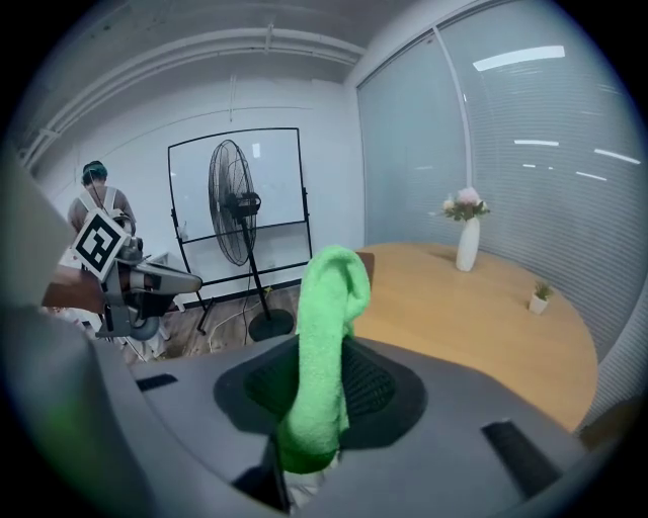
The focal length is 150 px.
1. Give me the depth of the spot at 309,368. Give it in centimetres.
9.1 cm.
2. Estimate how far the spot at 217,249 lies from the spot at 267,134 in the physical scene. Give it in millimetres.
1278 mm.
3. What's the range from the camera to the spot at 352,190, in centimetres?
179.8 cm.
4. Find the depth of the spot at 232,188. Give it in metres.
0.849 m.
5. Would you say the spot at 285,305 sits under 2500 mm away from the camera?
Yes.
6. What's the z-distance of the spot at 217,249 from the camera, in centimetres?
147.7 cm.
